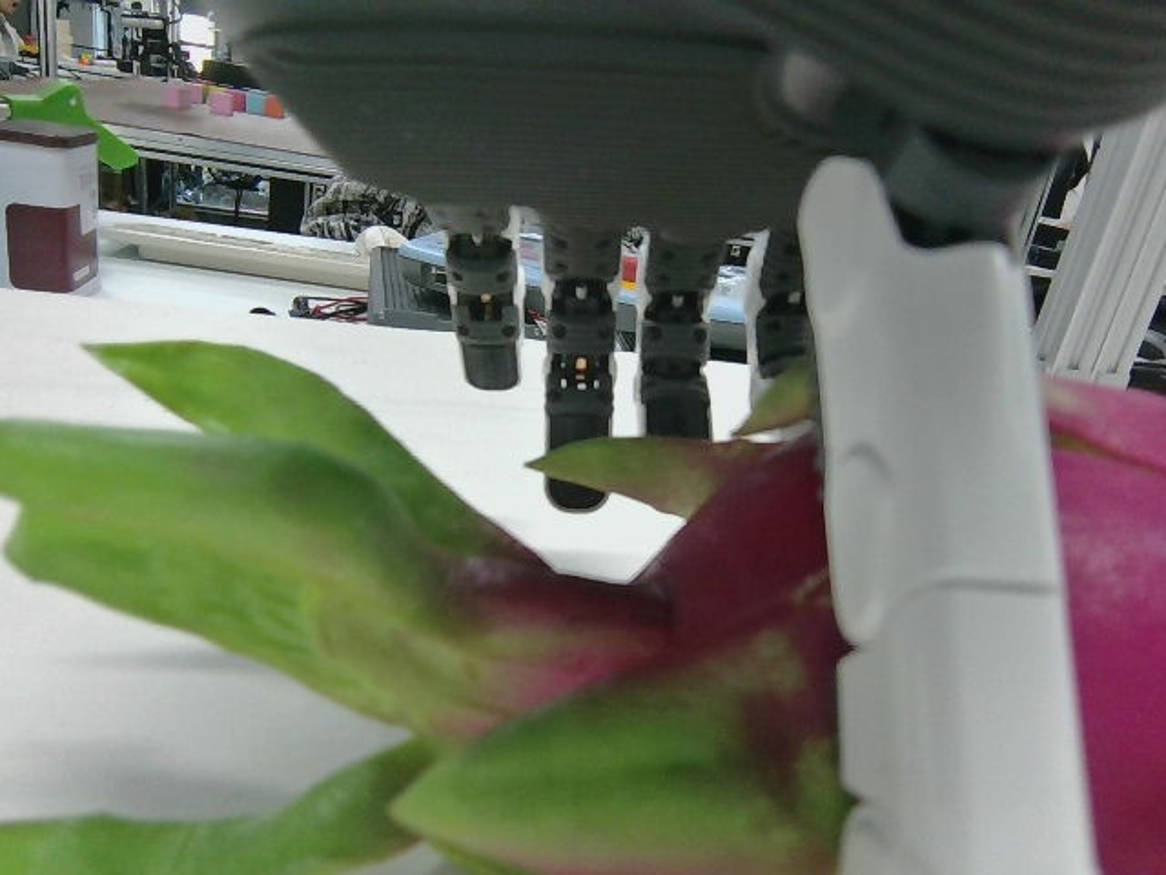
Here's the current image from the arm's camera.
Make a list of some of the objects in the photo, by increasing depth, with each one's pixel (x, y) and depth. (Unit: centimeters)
pink dragon fruit: [680, 719]; 9.2 cm
white and maroon container: [48, 172]; 62.5 cm
green plastic clamp: [62, 102]; 79.7 cm

